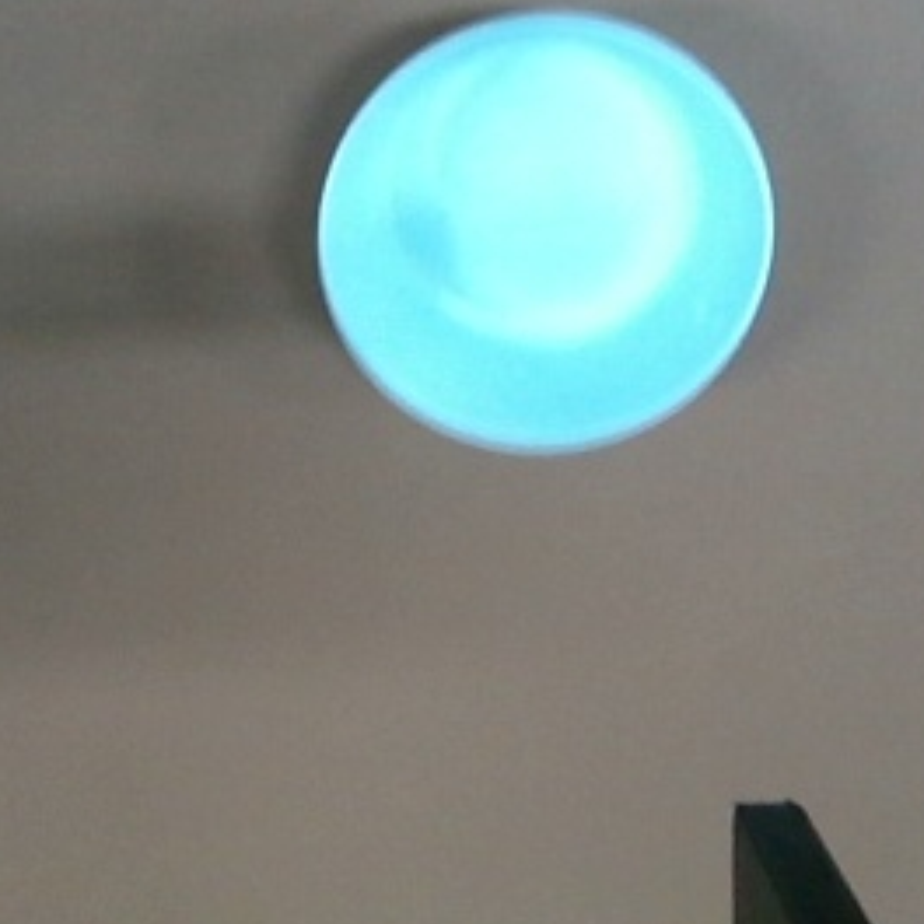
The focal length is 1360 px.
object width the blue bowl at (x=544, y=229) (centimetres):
12.5
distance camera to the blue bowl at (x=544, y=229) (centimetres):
39.6
